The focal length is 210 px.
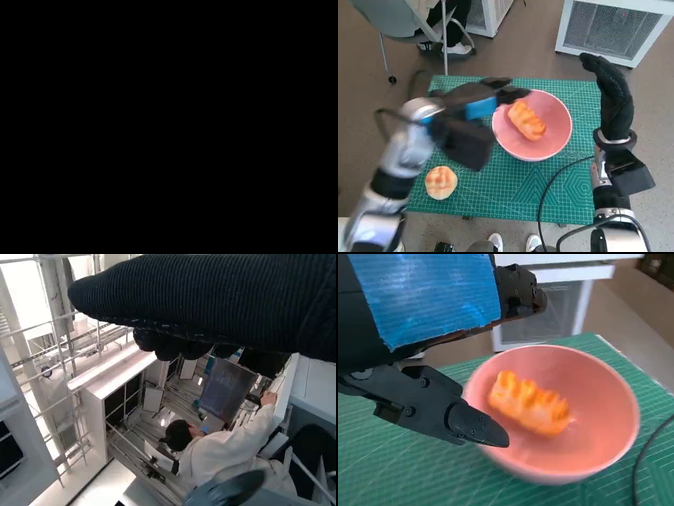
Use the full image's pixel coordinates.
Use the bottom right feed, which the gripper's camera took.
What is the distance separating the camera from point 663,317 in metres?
2.02

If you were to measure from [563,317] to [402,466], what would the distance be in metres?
1.47

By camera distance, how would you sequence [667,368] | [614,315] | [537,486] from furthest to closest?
[614,315] → [667,368] → [537,486]

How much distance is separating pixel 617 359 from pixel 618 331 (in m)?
1.67

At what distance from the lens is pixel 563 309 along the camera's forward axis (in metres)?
1.47

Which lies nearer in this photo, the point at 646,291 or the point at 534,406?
the point at 534,406

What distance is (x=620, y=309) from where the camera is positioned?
2178 millimetres

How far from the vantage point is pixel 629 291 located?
97.99 inches

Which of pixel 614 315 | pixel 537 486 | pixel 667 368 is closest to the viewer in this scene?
pixel 537 486

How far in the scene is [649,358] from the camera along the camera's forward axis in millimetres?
1598

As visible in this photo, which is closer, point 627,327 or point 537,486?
point 537,486

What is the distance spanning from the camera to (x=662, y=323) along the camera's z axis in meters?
1.95

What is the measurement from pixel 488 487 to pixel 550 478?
0.369 feet

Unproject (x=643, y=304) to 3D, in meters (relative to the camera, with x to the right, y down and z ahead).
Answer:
(1.476, -0.817, 2.238)

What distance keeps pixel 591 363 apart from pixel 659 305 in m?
2.56

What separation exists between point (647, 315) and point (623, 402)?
2.32 meters

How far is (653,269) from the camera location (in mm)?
2579

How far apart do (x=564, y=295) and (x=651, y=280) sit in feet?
6.97

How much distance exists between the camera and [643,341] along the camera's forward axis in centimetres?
175.1

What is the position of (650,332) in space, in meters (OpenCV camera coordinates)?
(1.283, -0.424, 1.850)

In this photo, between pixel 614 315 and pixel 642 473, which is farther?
pixel 614 315

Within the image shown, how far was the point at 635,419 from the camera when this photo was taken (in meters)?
0.22

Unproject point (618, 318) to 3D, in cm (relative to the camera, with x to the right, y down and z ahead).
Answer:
(110.9, -60.3, 204.3)
